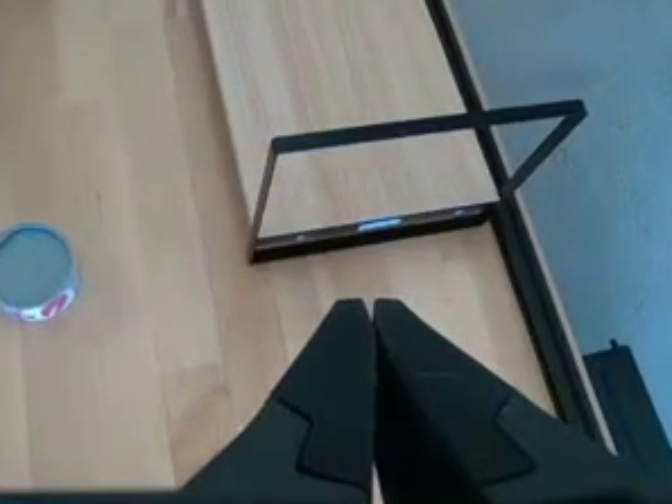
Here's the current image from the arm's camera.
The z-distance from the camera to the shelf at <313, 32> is 61.5cm.
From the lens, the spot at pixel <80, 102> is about 59.9cm away.
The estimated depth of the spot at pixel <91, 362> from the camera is 52.3cm.
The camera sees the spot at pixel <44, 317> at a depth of 51.7cm.
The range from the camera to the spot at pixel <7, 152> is 57.0cm.
